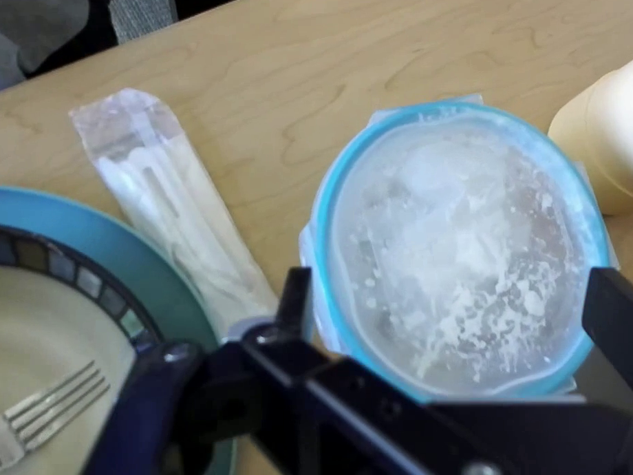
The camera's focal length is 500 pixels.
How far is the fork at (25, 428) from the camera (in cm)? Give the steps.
True size ≈ 2.5 cm
Opposite edges: (11, 407), (38, 447)
Apparent size = √((38 - 11)² + (447 - 407)²) = 48 px
Distance from the camera = focal length · true size / apparent size = 500 · 2.5 / 48 = 26.0 cm
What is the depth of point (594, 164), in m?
0.33
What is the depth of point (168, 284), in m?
0.28
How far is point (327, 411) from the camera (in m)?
0.09
